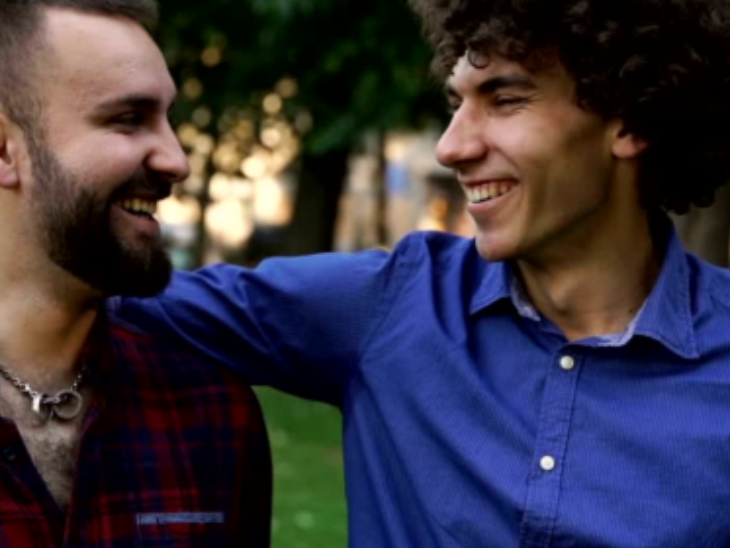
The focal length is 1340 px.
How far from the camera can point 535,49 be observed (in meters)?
2.86

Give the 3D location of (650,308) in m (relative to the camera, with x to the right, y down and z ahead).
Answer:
(0.55, 0.07, 2.65)

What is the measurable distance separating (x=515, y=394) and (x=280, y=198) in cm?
6116

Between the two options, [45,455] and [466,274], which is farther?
[466,274]

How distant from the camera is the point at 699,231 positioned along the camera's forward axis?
979 cm

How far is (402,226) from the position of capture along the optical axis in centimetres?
5888

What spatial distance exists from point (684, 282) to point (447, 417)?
553 mm

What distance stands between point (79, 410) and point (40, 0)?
82cm

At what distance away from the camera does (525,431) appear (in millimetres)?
2631

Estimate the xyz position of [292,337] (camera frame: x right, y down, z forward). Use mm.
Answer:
(-165, 145, 3051)

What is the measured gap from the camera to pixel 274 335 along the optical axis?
3.08m

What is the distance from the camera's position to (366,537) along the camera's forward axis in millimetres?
2850

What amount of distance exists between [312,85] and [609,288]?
1246 centimetres

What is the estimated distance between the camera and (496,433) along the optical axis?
8.77 feet

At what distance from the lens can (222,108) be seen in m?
17.4

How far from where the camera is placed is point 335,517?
9.33m

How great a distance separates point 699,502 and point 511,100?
0.91 m

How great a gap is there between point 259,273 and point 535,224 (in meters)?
0.72

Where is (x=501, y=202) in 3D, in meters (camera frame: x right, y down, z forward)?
(0.28, -0.15, 2.78)
